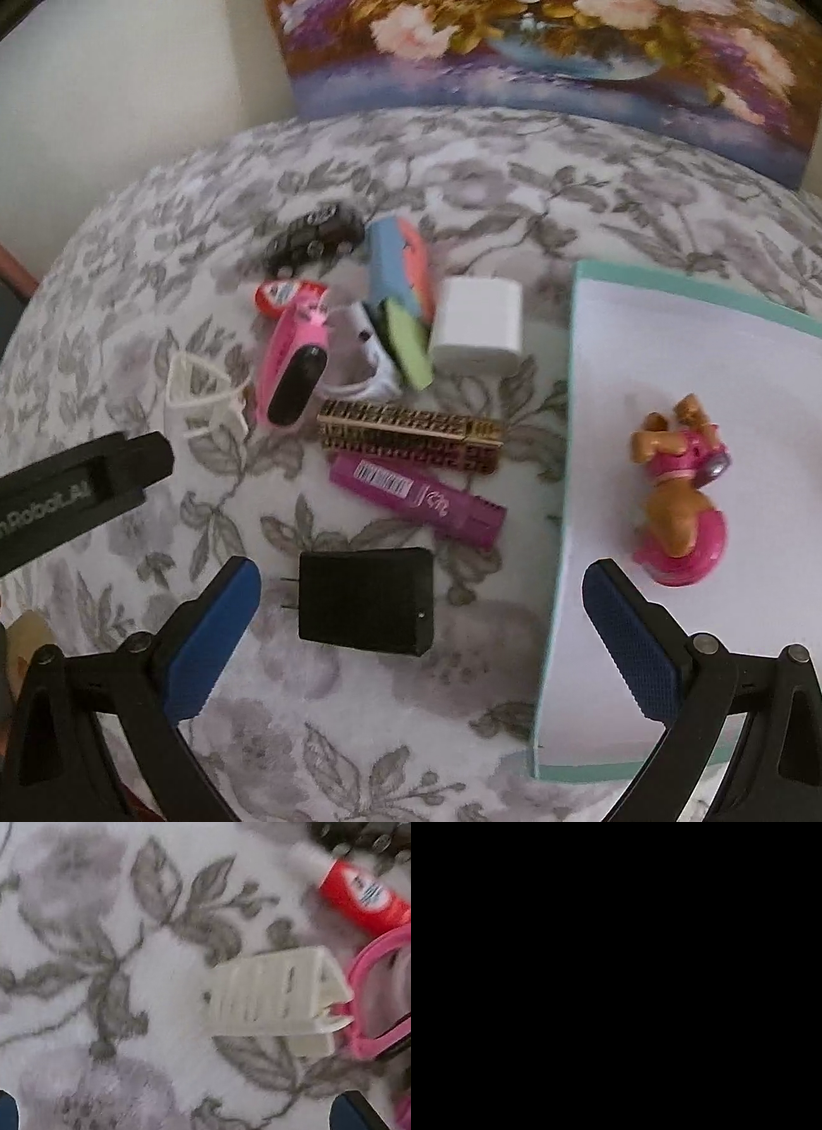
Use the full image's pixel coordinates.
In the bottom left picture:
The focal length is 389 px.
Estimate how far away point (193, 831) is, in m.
0.205
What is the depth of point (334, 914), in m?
0.190
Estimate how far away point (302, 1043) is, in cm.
16.8
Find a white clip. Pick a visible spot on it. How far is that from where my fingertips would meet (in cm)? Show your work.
Where the fingertips would meet: at (170, 1086), depth ≈ 13.1 cm
White clip: at (273, 996), depth ≈ 13.7 cm
Ahead = object depth − fingertip depth = 13.7 − 13.1 = 0.6 cm
Right of the fingertips ≈ 3.7 cm
Down from the fingertips ≈ -3.1 cm
Straight-line distance = √(ahead² + right² + down²) = √(0.6² + 3.7² + (-3.1)²) = 4.9 cm
